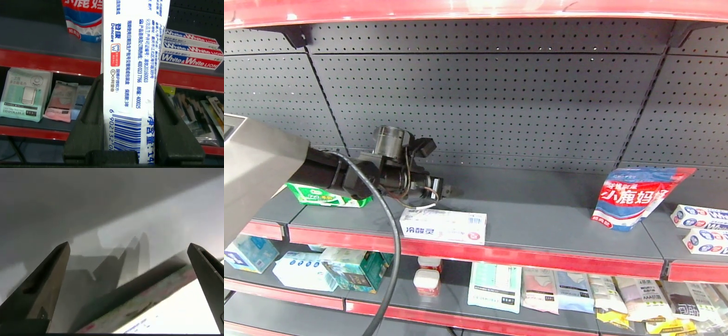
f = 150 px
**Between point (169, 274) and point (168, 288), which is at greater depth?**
point (169, 274)

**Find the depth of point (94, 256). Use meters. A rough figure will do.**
0.18 meters

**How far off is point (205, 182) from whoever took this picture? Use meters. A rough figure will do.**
0.24 meters

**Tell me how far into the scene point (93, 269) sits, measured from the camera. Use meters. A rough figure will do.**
0.18 meters

